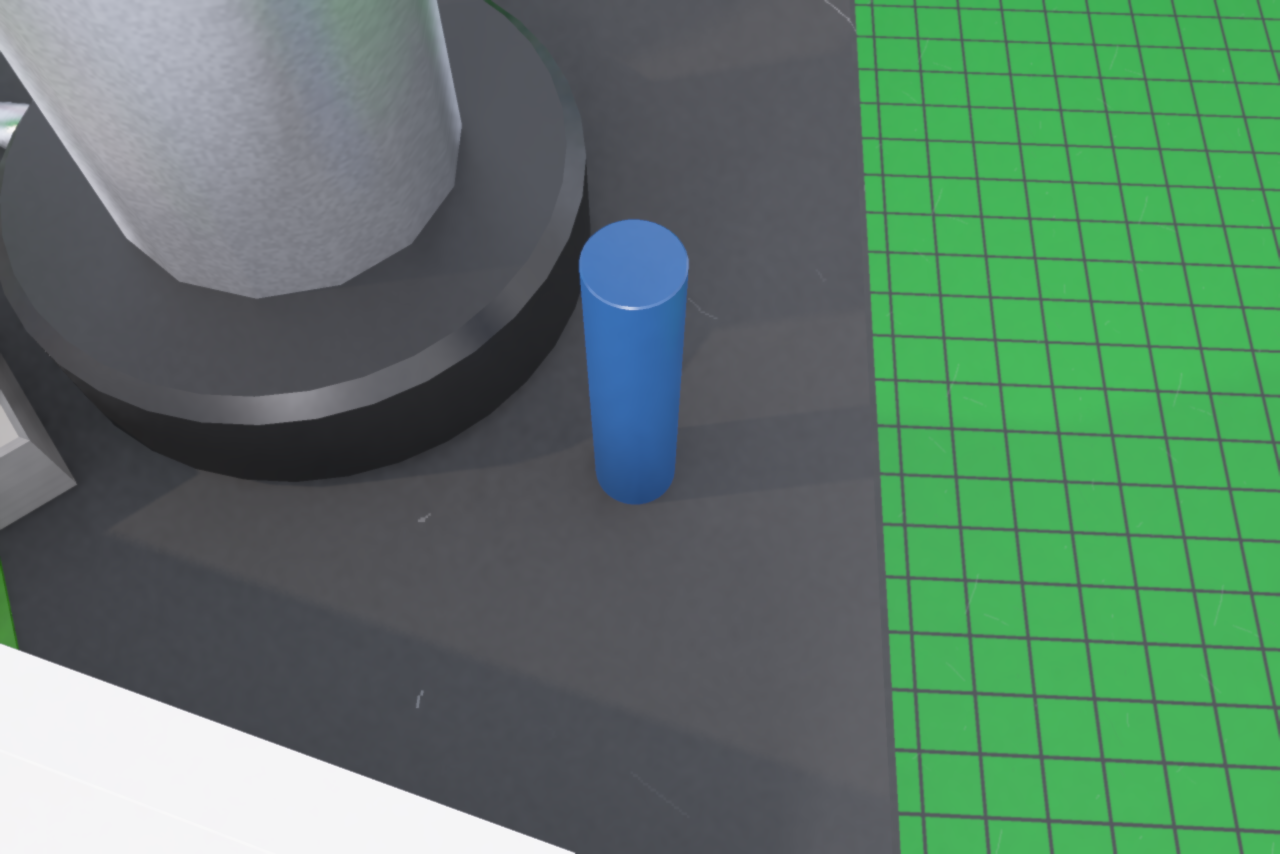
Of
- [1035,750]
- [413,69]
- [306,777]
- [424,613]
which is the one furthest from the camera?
[1035,750]

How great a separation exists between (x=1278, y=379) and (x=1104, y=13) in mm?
449

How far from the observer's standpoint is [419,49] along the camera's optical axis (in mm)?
204

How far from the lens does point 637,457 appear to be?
223 millimetres

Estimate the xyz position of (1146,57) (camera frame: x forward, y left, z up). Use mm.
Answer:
(1166, -522, 381)

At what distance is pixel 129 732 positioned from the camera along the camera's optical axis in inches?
5.84

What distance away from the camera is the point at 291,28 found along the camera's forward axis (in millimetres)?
175

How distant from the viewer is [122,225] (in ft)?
0.743

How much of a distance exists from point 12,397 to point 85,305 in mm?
30

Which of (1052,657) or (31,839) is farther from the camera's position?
(1052,657)

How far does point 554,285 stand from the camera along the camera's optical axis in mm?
241

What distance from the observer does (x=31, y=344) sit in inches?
10.34

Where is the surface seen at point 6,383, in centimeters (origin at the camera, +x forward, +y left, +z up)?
(24.1, 13.5, 0.9)

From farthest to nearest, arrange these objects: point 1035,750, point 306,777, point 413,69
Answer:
point 1035,750, point 413,69, point 306,777

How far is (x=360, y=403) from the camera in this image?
220 mm

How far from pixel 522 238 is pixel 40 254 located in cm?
9.9

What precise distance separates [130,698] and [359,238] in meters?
0.103

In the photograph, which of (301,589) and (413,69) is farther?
(301,589)

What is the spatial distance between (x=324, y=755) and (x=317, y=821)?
8.1cm

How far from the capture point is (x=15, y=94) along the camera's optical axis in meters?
0.297

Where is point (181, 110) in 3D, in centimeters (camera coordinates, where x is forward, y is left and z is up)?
(18.0, 7.3, 5.0)

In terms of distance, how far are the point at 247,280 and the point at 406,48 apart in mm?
56
